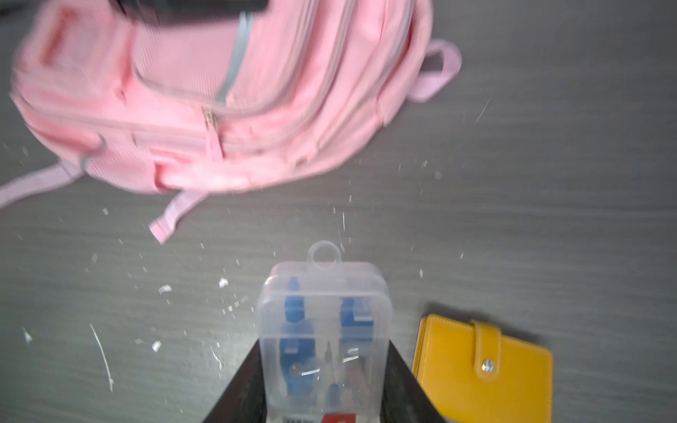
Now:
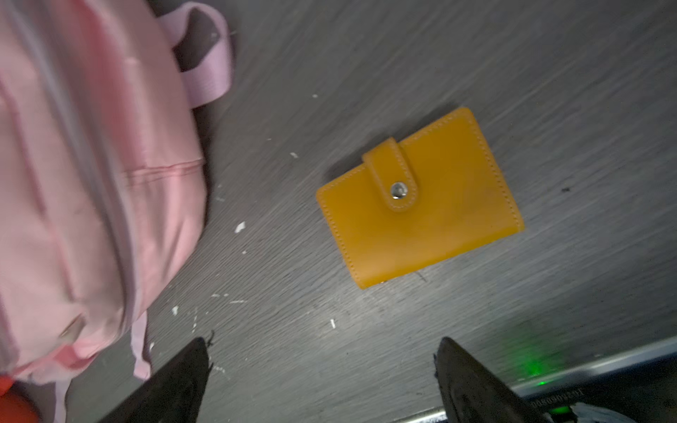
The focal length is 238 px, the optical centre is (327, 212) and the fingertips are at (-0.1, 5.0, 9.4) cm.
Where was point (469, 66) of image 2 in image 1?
[559, 327]
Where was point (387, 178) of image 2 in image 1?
[485, 351]
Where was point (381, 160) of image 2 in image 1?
[488, 337]
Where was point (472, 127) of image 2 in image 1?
[548, 366]
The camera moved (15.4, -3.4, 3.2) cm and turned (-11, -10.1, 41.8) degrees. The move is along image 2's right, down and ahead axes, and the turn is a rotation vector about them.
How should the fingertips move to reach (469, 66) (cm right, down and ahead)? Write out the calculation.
Same point in image 1: (559, 327)
Lens distortion: small
Without the rotation = (559, 327) rotated by (11, 10.1, -41.8) degrees = (663, 61)
Parallax in x = 663 − 469 = 194 px
Pixels from centre = 663 − 327 = 336 px
Depth = (focal length × move right − pixels from centre × move ahead) ÷ parallax = (238 × 15.4 − 336 × 3.2) ÷ 194 = (3665.2 − 1075.2) ÷ 194 = 2590 ÷ 194 = 13.4 cm
Right of the camera ≈ 8.1 cm
Down from the camera ≈ -7.7 cm
Offset = (right, down, depth) − fingertips = (8.1, -7.7, 13.4) − (-0.1, 5.0, 9.4) = (8.2, -12.7, 4.0) cm
Between the fingers? no
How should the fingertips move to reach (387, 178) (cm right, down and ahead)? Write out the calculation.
Same point in image 1: (485, 351)
Lens distortion: small
Without the rotation = (485, 351) rotated by (11, 10.1, -41.8) degrees = (589, 149)
Parallax in x = 589 − 387 = 202 px
Pixels from centre = 589 − 327 = 262 px
Depth = (focal length × move right − pixels from centre × move ahead) ÷ parallax = (238 × 15.4 − 262 × 3.2) ÷ 202 = (3665.2 − 838.4) ÷ 202 = 2826.8 ÷ 202 = 14.0 cm
Right of the camera = (x − centre x) × depth ÷ focal length = (387 − 327) × 14.0 ÷ 238 = 3.5 cm
Down from the camera = (y − centre y) × depth ÷ focal length = (178 − 212) × 14.0 ÷ 238 = -2.0 cm
Offset = (right, down, depth) − fingertips = (3.5, -2.0, 14.0) − (-0.1, 5.0, 9.4) = (3.6, -7.0, 4.6) cm
Between the fingers? no
